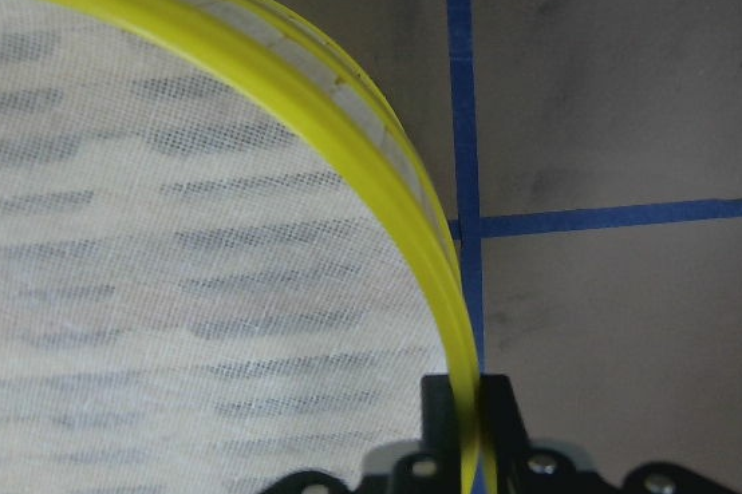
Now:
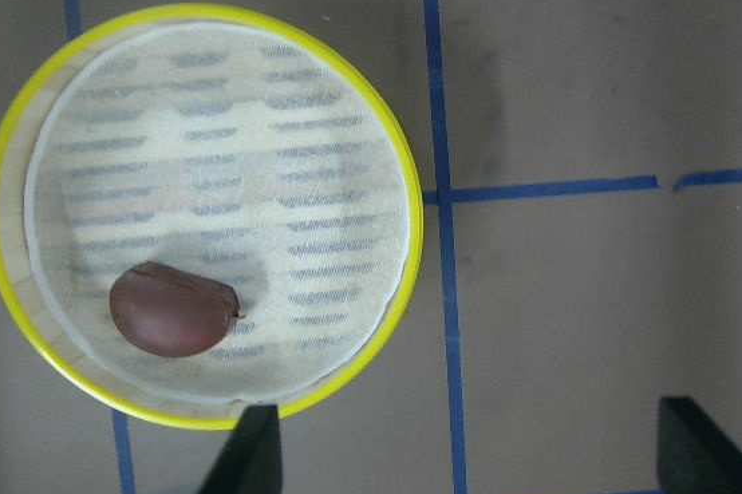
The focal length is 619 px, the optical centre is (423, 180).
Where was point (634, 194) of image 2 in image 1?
out of view
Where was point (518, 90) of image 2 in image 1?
[594, 64]
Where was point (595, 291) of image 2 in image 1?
[683, 354]
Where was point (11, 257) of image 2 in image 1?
out of view
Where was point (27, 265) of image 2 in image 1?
out of view
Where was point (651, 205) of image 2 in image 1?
out of view
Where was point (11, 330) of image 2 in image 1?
out of view
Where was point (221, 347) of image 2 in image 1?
out of view
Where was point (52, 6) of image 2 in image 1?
out of view
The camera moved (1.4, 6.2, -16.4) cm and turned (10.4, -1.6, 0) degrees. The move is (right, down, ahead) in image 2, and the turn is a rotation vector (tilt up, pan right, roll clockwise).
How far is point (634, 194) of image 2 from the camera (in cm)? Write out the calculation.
Same point in image 1: out of view, so can't triangulate
Depth by eye ≈ 44.5 cm
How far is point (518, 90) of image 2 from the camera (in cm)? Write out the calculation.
Same point in image 1: (594, 64)
Lens distortion: small
Without the rotation = (594, 64) rotated by (-10.4, 1.6, 0) degrees = (610, 177)
Shift in x = 610 - 518 = 92 px
Pixels from centre = 610 - 423 = 187 px
Depth = (focal length × move right - pixels from centre × move ahead) / shift = (619 × 1.4 - 187 × (-16.4)) / 92 = (866.6 - (-3066.8)) / 92 = 3933.4 / 92 = 42.8 cm
